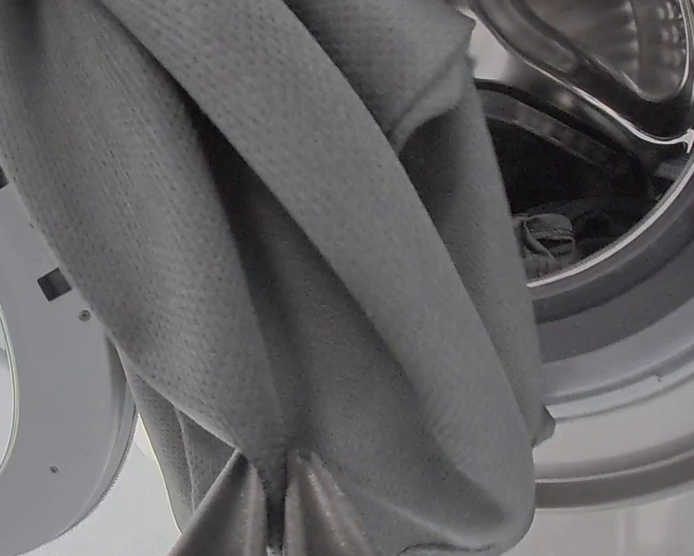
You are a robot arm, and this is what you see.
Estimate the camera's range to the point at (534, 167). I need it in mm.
362 millimeters.

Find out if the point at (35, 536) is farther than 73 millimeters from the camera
Yes.

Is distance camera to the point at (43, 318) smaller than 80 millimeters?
No.

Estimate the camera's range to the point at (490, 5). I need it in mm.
276 millimeters.

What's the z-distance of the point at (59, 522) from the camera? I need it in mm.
190 millimeters.

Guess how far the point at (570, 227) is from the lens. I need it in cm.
24.8 centimeters.

